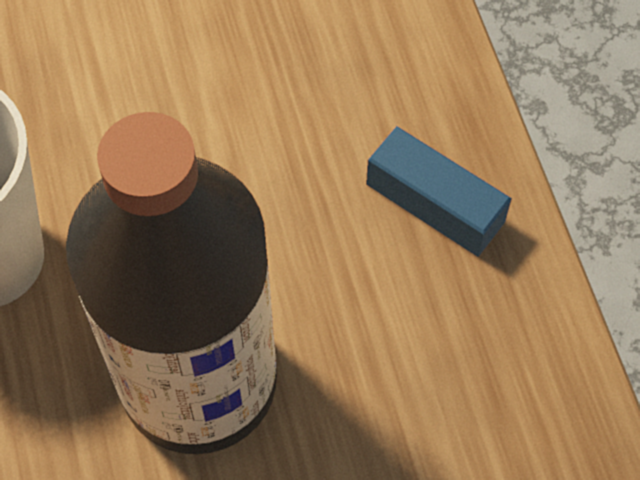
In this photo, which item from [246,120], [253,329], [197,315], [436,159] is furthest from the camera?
[246,120]

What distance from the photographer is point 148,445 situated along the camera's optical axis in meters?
0.562

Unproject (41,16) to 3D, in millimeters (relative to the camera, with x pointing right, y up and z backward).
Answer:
(-142, 114, -664)

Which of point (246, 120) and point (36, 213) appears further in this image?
point (246, 120)

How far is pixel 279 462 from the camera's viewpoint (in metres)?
0.559

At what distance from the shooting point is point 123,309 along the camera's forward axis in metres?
0.435

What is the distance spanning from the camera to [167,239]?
1.368 feet

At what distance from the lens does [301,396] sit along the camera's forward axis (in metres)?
0.573

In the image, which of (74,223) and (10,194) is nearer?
(74,223)

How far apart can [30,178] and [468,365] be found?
0.207 m

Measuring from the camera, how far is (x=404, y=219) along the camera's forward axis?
0.612 meters

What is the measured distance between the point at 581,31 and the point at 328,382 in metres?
1.329

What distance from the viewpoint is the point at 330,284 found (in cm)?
59.7

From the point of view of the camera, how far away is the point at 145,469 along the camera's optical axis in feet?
1.830

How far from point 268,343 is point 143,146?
0.137 meters

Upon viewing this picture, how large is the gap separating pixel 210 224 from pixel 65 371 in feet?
0.599

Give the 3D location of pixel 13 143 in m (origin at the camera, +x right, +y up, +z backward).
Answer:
(-0.129, 0.041, -0.547)

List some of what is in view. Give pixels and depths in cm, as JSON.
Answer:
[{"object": "block", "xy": [437, 191], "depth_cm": 58.9}]
